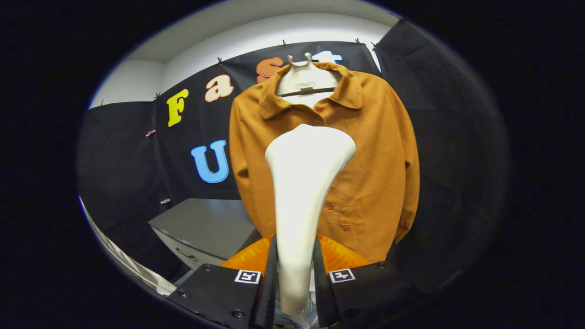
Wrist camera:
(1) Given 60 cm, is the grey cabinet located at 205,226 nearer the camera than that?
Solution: Yes
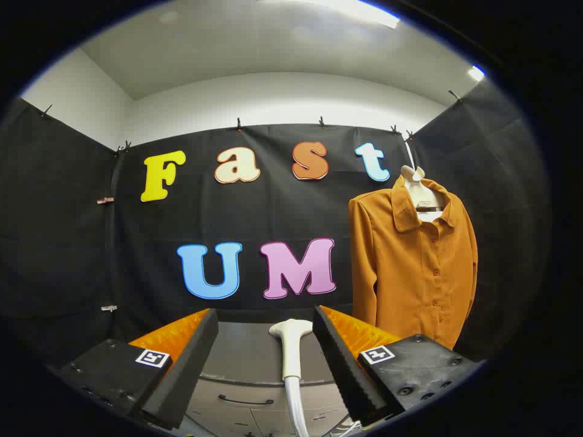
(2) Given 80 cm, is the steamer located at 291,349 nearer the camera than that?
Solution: Yes
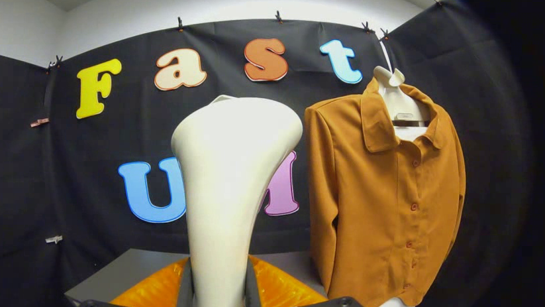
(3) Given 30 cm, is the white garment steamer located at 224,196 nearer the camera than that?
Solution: Yes
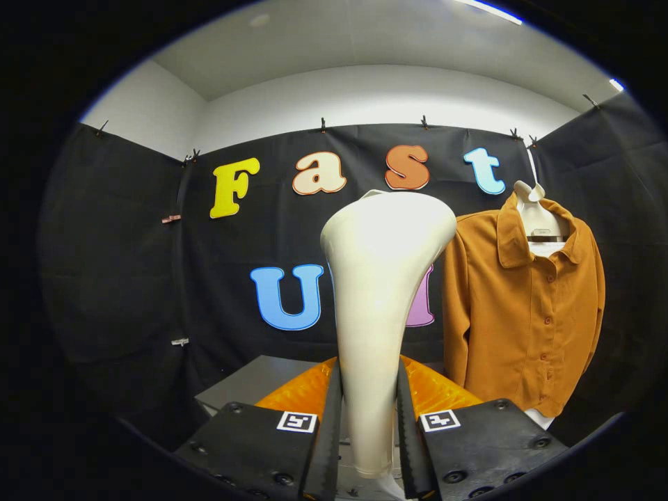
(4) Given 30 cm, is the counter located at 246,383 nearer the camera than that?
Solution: No
